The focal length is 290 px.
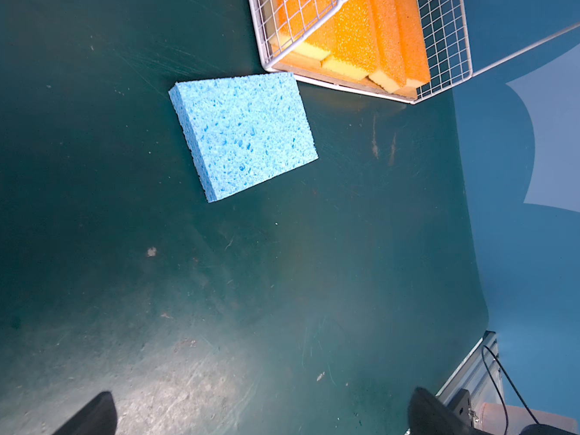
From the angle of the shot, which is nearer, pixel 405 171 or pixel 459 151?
pixel 405 171

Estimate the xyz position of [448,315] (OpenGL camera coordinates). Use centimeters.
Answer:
(24.9, -14.8, -48.5)

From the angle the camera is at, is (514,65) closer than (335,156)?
No

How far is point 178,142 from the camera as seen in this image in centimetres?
19.3

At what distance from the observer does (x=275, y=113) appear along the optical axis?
239mm

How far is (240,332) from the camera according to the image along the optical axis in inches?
8.31

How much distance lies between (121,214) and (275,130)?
0.131 m

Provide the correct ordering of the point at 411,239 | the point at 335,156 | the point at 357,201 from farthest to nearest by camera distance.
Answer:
1. the point at 411,239
2. the point at 357,201
3. the point at 335,156

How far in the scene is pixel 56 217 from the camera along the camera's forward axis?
0.460 feet

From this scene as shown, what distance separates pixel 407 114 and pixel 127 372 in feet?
1.479

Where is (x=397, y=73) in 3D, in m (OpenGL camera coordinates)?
(0.118, 0.150, -0.349)

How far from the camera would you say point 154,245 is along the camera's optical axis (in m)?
0.174

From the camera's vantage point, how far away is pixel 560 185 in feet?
1.825

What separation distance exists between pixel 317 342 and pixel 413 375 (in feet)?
0.655

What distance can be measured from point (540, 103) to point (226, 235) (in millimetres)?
623

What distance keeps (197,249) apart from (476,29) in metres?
0.668

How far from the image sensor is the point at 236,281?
213mm

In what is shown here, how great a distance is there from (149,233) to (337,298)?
0.193 metres

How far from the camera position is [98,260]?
0.151 m

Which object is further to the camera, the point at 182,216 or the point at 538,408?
the point at 538,408

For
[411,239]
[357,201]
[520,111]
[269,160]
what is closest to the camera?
[269,160]

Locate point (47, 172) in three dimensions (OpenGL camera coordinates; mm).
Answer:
(-125, 22, -140)

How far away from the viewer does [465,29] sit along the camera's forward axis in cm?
39.9
